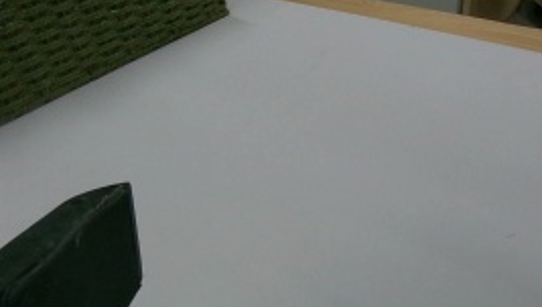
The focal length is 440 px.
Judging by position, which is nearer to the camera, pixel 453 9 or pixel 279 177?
pixel 279 177

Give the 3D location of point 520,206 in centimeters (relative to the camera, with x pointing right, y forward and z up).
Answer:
(14.9, 24.8, -3.1)

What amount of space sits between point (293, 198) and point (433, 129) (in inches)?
4.75

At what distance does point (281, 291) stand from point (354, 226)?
0.196 feet

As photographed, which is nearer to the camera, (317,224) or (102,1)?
(317,224)

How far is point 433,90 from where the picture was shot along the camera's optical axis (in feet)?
1.181

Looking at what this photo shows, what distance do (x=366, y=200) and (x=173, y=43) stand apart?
1.082ft

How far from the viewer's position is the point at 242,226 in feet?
0.902

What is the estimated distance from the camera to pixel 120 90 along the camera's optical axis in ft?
1.455

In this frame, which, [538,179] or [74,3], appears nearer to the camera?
[538,179]

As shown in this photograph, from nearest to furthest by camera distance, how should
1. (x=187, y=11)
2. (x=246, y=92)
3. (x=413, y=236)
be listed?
(x=413, y=236), (x=246, y=92), (x=187, y=11)

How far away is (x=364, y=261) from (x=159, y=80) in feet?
0.971

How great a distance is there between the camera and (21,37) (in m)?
0.408

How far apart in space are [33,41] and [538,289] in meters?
0.436

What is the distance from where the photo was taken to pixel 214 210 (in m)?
0.290

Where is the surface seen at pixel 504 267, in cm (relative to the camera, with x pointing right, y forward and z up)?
(12.2, 21.8, -6.0)

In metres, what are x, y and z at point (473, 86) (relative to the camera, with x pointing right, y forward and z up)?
(0.170, 0.356, 0.056)

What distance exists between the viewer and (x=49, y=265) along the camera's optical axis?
6.7 centimetres

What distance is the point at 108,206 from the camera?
8.2 cm

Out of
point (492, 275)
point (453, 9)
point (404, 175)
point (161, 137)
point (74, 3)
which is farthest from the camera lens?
point (453, 9)

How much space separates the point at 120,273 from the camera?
8.4 centimetres

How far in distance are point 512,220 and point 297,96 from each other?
20.5 cm

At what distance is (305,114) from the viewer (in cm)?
36.1
